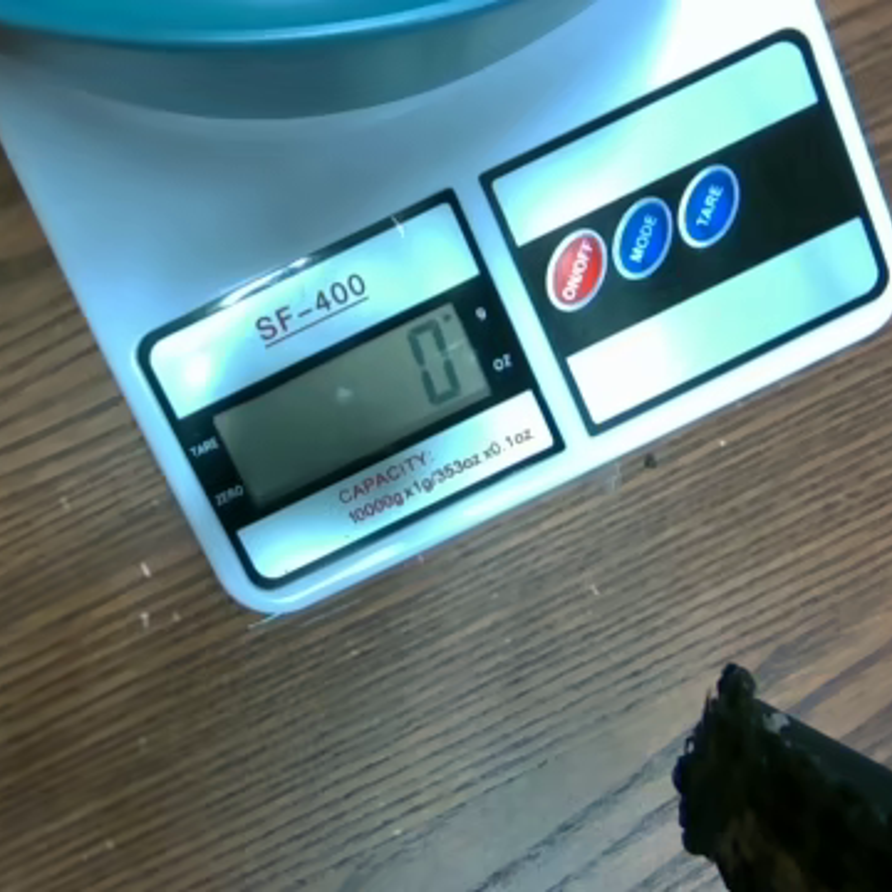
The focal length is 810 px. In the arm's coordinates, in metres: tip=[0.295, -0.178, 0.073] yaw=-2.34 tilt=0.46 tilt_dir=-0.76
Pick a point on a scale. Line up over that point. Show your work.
Scale: at (432, 293)
Spot straight below the gripper: (324, 605)
Offset right in the image ≈ 0.020 m
Offset up in the image ≈ 0.065 m
Image right, in the arm's axes = (cos(yaw), sin(yaw)) = (cos(-2.34), sin(-2.34)) = (-0.696, -0.718)
Image up, in the arm's axes = (-sin(yaw), cos(yaw)) = (0.718, -0.696)
Move = offset right · image right + offset up · image up = 0.020 · (-0.696, -0.718) + 0.065 · (0.718, -0.696) = (0.033, -0.060) m
Target = tip + move = (0.295, -0.178) + (0.033, -0.060) = (0.328, -0.238) m
Length of the move = √(0.033² + (-0.060)²) = 0.068 m
Lined up before the move (within 0.02 m)? 0.068 ≥ 0.02, so no
